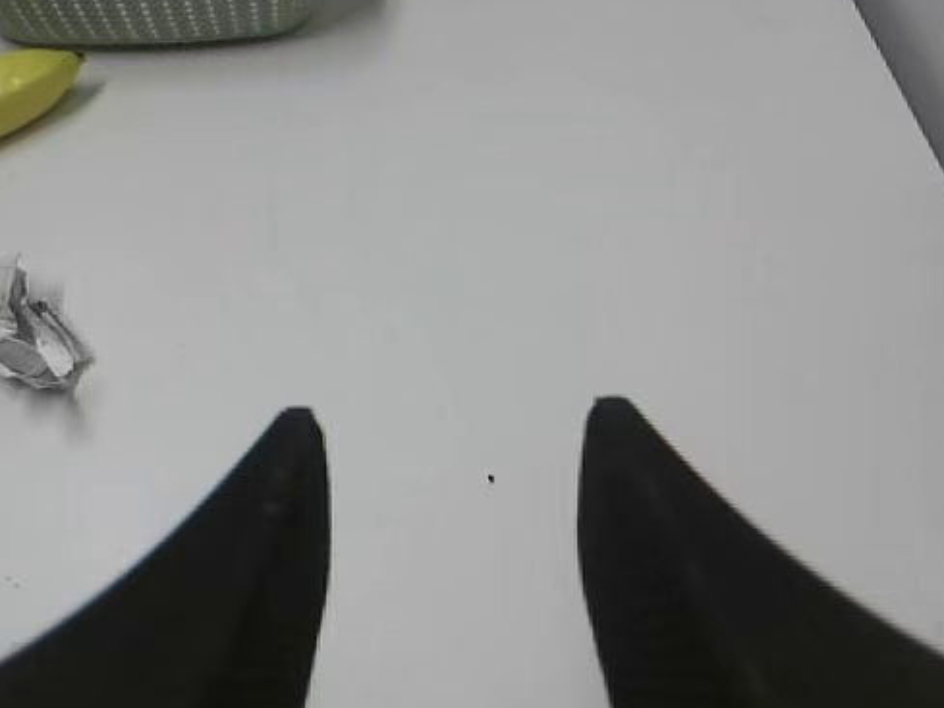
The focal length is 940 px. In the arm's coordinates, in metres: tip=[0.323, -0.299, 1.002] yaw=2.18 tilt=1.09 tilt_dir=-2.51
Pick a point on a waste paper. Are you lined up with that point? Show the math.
Waste paper: at (6, 319)
Spot straight below the gripper: below the picture
Error right in the picture: about -0.192 m
Error up in the picture: about 0.181 m
Picture right, in the arm's axes = (cos(yaw), sin(yaw)) = (cos(2.18), sin(2.18)) = (-0.572, 0.820)
Picture up, in the arm's axes = (-sin(yaw), cos(yaw)) = (-0.820, -0.572)
Move = error right * picture right + error up * picture up = -0.192 * (-0.572, 0.820) + 0.181 * (-0.820, -0.572) = (-0.039, -0.261) m
Goal = tip + move = (0.323, -0.299) + (-0.039, -0.261) = (0.284, -0.560) m
Length of the move = sqrt((-0.039)^2 + (-0.261)^2) = 0.264 m
Lined up (within 0.02 m)? 0.264 >= 0.02, so no
